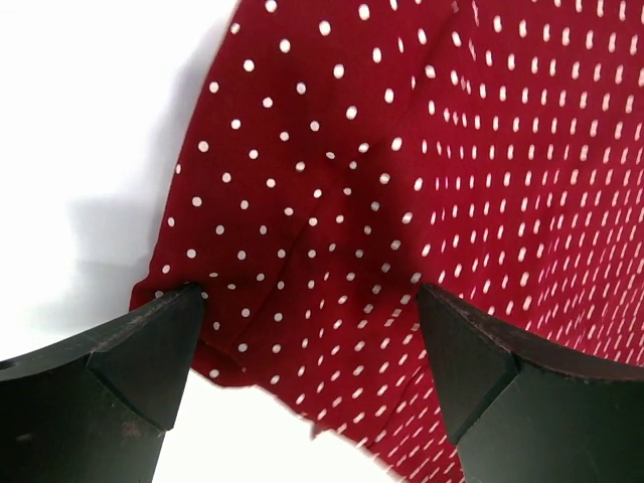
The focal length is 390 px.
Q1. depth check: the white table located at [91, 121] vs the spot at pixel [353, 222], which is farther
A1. The spot at pixel [353, 222]

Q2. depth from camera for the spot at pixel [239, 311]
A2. ~5.8 inches

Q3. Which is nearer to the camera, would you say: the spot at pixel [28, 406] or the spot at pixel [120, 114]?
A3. The spot at pixel [28, 406]

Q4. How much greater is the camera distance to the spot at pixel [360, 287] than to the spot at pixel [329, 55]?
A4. ~1.5 inches

